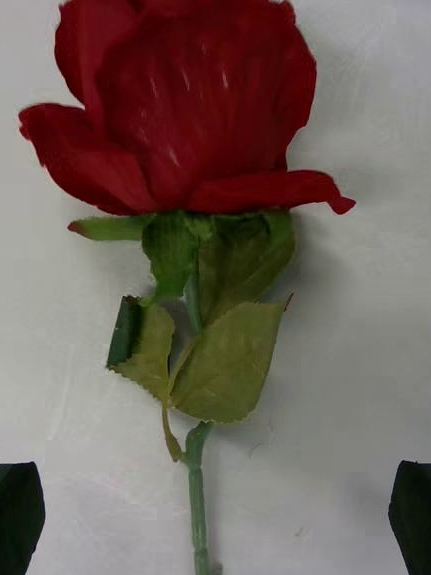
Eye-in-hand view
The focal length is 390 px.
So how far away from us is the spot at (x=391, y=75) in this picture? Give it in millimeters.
137 mm
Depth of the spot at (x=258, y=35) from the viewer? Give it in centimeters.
9 cm
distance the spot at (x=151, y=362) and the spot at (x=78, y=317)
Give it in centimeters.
4 cm
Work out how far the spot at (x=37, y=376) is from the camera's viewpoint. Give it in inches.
7 in
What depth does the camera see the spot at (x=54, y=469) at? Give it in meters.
0.17 m
